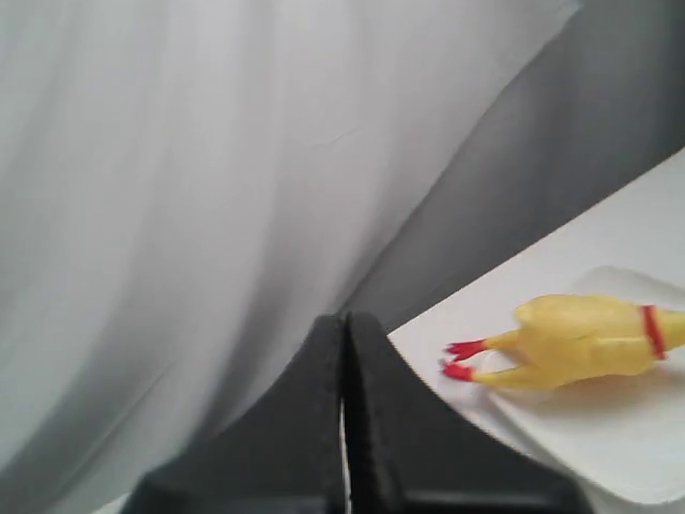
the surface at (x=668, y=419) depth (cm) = 48
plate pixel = (x=610, y=439)
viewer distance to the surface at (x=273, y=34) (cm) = 77
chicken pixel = (x=583, y=336)
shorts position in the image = shorts not found
